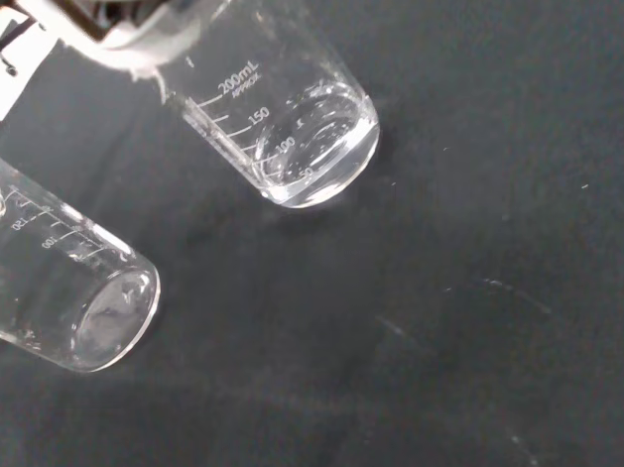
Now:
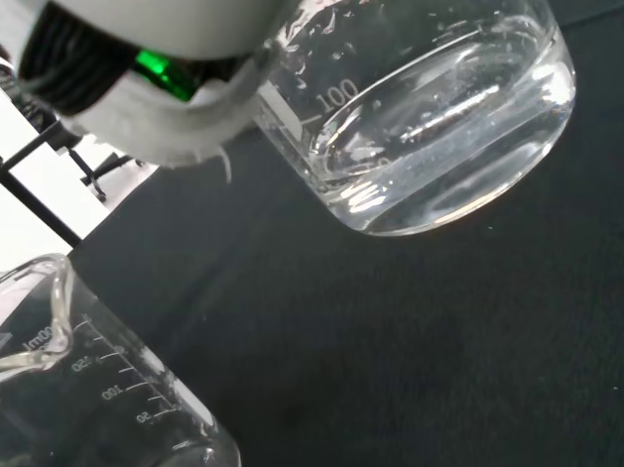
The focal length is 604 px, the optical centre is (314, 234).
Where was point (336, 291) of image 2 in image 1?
hidden
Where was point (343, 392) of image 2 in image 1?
[231, 221]
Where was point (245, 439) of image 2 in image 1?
[165, 265]
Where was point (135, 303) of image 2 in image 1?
[62, 177]
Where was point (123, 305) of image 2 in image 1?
[52, 180]
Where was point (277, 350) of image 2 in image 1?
[182, 198]
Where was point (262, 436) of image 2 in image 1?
[176, 261]
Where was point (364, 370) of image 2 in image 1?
[245, 203]
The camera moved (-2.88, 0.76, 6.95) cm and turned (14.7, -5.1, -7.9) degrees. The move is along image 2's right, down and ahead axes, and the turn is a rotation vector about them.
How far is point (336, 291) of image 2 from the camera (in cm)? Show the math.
Match in image 1: hidden, so can't triangulate
Depth by eye ≈ 27.3 cm
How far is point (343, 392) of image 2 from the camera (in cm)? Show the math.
Match in image 1: (231, 221)
Lens distortion: small
Without the rotation = (231, 221) rotated by (-14.7, 5.1, 7.9) degrees = (276, 370)
Disparity in x = 276 - 343 = -67 px
Pixels from centre = 276 - 314 = -38 px
Depth = (focal length × move right - pixels from centre × move ahead) / disparity = (604 × (-2.88) - (-38) × 6.95) / (-67) = (-1739.52 - (-264.1)) / (-67) = -1475.42 / (-67) = 22.0 cm
